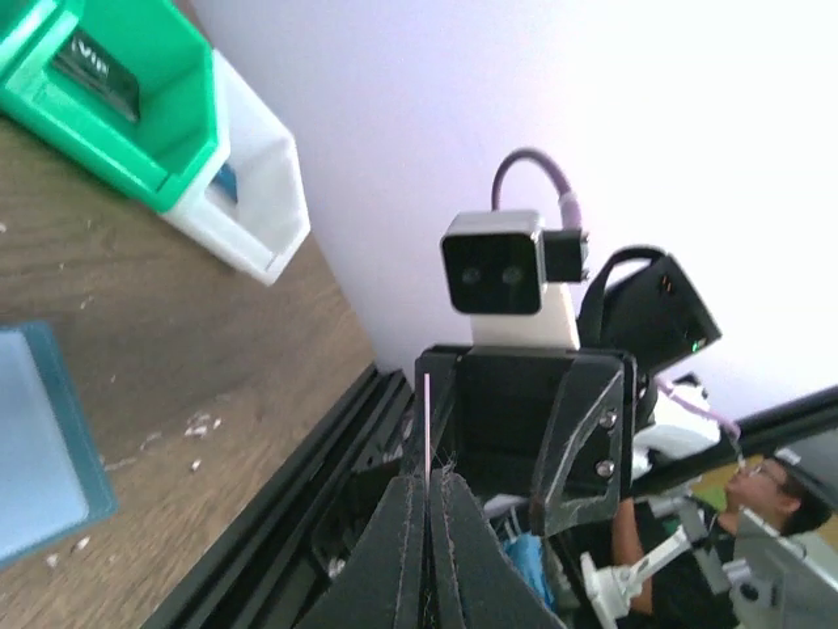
Camera frame vertical offset sign from the tool axis for the green compartment bin @ (50, 104): Up.
forward fingertip travel left to the green compartment bin @ (50, 104): 26.0 centimetres.
the green compartment bin @ (50, 104) lateral position vs fingertips: 22.6 centimetres left.
